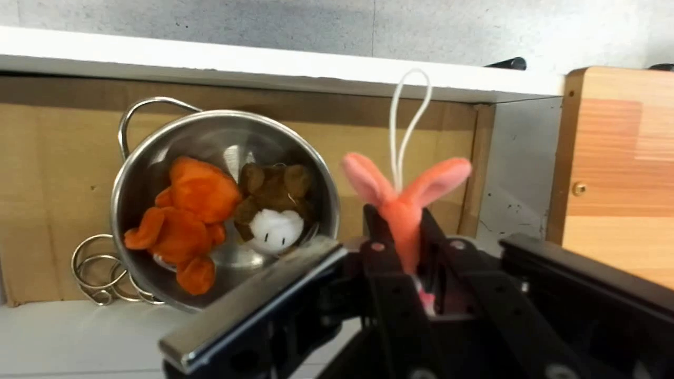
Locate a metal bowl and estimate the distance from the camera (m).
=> (x=210, y=137), 0.237 m
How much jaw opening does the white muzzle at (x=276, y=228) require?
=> 0.030 m.
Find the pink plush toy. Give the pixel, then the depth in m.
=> (x=403, y=227), 0.145 m
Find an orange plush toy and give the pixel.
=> (x=195, y=211)
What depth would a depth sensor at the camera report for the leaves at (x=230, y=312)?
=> Not in frame.
